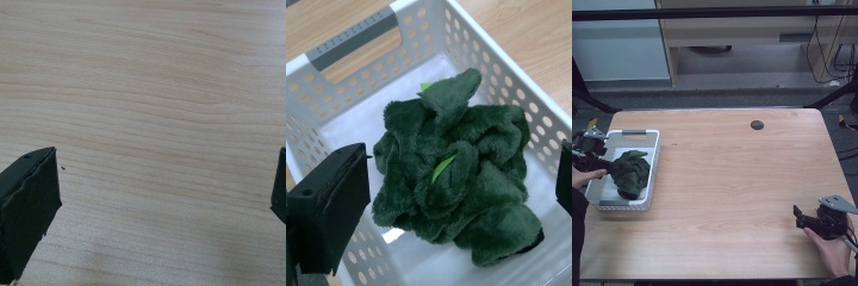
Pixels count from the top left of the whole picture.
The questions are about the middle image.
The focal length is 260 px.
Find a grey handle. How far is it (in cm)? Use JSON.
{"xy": [353, 38], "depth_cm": 20.9}
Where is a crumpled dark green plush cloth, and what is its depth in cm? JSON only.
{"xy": [454, 170], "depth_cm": 15.4}
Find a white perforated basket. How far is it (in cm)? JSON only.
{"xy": [291, 76], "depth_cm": 20.2}
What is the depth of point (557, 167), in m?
0.21
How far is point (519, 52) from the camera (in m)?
0.28
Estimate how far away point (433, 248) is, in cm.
21.5
